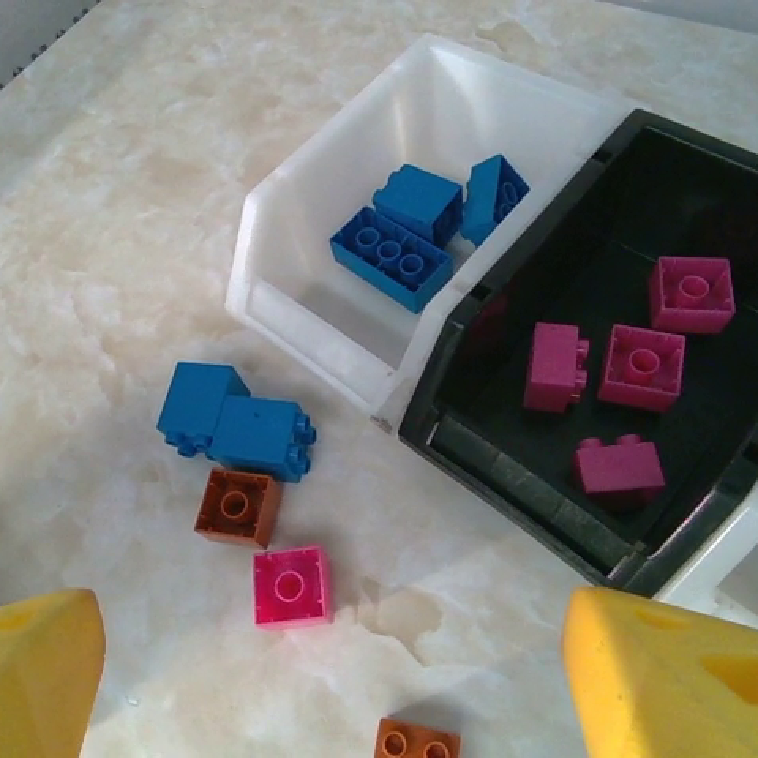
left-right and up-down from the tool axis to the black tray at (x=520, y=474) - 7.8 cm to the right, 7.1 cm down.
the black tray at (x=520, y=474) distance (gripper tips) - 17.9 cm.
